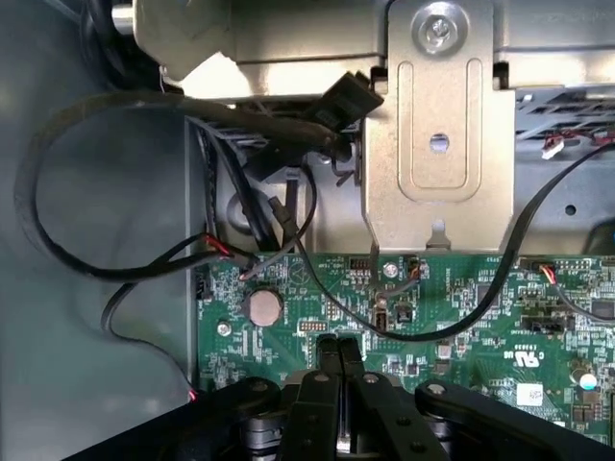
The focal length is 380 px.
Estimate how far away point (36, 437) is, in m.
0.11
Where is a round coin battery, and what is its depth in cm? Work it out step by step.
Location: (264, 307)
Opposite edges: (249, 292), (277, 320)
Span in pixels = √((277 - 249)² + (320 - 292)²) = 40 px
True span ≈ 2.2 cm
Distance = focal length × true span / span in pixels = 380 × 2.2 / 40 = 20.9 cm
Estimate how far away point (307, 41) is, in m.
0.13
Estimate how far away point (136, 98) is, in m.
0.11
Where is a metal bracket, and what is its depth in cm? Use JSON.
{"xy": [438, 143], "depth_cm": 12.3}
